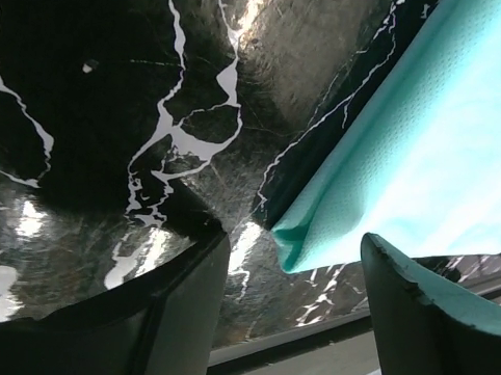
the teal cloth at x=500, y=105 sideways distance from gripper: 0.08 m right.
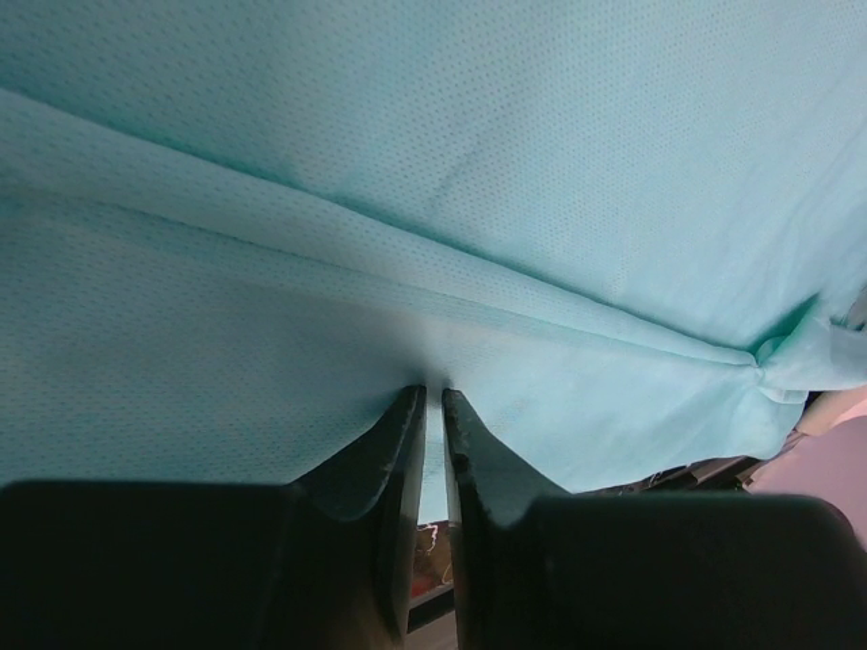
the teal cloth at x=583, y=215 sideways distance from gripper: 0.04 m right.
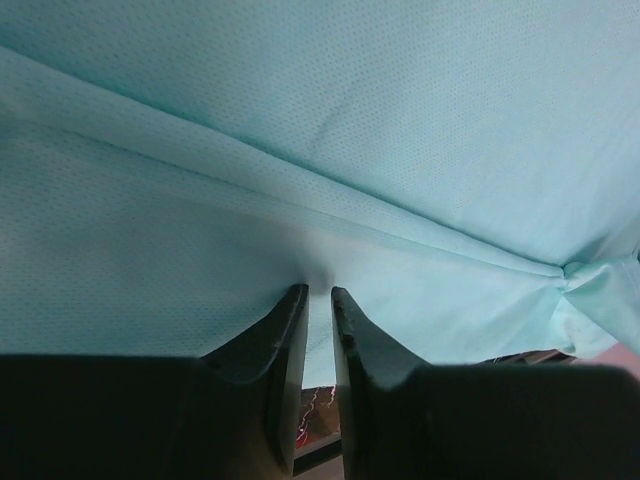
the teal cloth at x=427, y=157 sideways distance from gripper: 0.04 m right.
